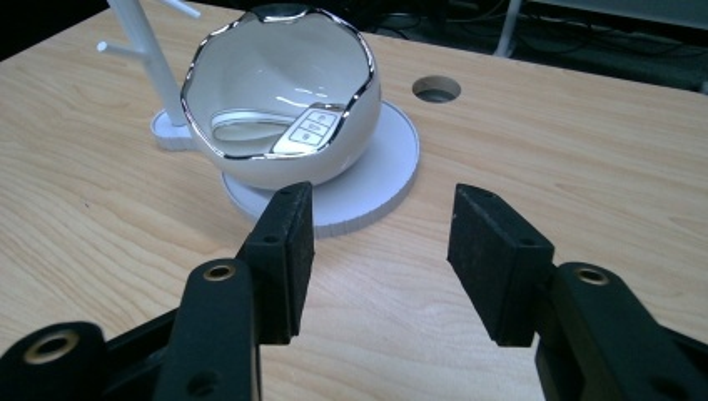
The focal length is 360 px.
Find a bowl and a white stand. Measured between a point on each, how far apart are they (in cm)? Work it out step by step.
Bowl: at (281, 87), depth ~ 29.7 cm
White stand: at (171, 131), depth ~ 33.6 cm
Difference in the image plane ~ 11.4 cm
Depth difference = 33.6 - 29.7 = 3.9 cm
Total distance = sqrt(difference in the image plane**2 + depth difference**2) = sqrt(11.4**2 + 3.9**2) = 12.0 cm
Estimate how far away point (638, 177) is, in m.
0.283
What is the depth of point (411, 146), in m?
0.302
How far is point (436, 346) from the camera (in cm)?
21.2
